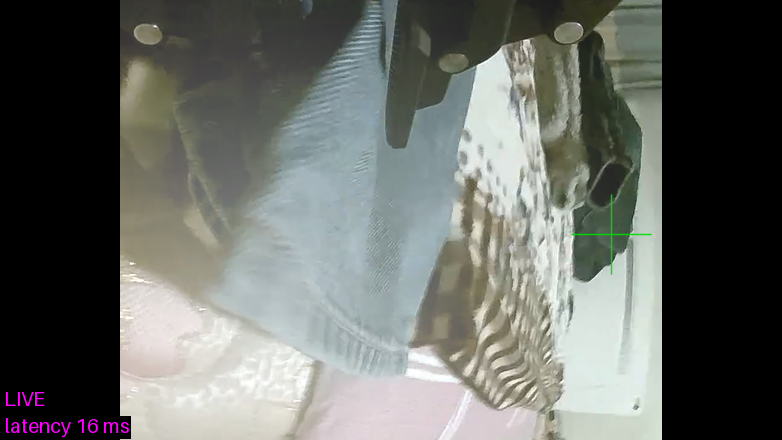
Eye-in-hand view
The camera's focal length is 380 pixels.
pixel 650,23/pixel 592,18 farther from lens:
Pixel 650,23.
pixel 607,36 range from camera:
1.7 m.
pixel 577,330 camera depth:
1.6 m.
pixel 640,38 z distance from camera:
1.6 m.
